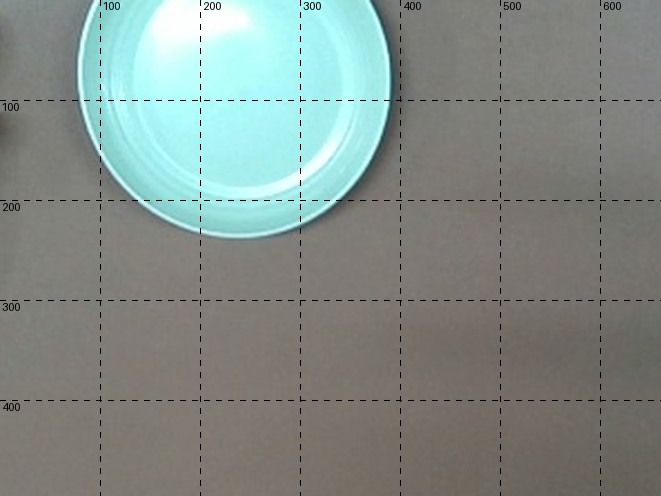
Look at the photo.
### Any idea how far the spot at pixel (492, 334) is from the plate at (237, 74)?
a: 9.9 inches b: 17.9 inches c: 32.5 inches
a

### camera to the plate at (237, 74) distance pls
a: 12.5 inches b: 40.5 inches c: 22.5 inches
c

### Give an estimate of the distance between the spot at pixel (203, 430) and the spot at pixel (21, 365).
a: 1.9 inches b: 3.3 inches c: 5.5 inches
c

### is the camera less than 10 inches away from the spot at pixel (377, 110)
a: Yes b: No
b

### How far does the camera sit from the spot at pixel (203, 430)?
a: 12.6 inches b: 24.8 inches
b

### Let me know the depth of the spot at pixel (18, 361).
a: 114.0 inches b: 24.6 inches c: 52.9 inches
b

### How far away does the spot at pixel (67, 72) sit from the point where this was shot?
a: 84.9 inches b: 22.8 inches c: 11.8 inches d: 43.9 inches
b

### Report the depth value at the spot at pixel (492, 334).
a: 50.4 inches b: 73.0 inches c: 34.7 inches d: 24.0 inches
d

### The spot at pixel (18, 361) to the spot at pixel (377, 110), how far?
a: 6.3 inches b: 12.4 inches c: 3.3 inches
b

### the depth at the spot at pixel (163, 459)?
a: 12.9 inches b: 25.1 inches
b

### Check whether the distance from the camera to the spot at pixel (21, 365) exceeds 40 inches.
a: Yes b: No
b

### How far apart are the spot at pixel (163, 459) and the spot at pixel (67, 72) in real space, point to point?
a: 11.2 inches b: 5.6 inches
a

